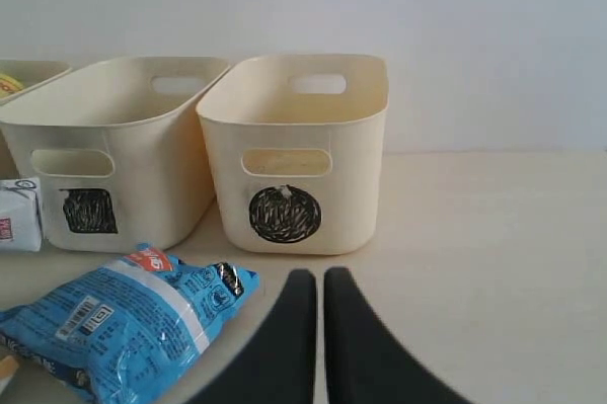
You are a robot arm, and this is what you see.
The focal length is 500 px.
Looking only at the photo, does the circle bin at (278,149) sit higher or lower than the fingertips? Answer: Higher.
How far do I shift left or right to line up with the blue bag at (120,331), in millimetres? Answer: Left: 131 millimetres.
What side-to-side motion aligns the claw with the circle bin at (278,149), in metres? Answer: Left: 0.034 metres.
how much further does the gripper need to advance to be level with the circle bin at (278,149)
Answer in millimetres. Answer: 305 millimetres.
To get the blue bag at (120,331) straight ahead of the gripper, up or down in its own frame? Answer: Down.
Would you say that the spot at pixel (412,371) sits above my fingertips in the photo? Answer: No.
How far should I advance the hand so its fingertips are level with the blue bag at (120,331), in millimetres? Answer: 173 millimetres.
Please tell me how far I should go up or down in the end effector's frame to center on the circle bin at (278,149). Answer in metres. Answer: Down: 0.061 metres.
